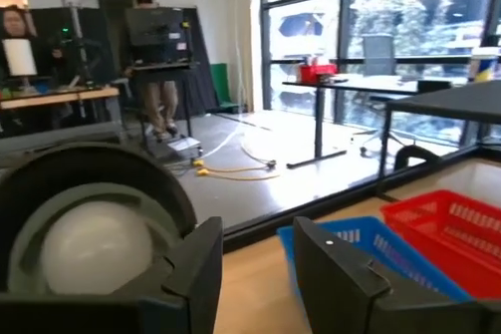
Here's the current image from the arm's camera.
(1) Looking at the image, is the red basket located at (479,241) situated on the gripper's left or right?
Solution: right
(2) Question for the scene: gripper goes 310 mm ahead in its facing direction — is the red basket located at (479,241) still beyond it?
Solution: no
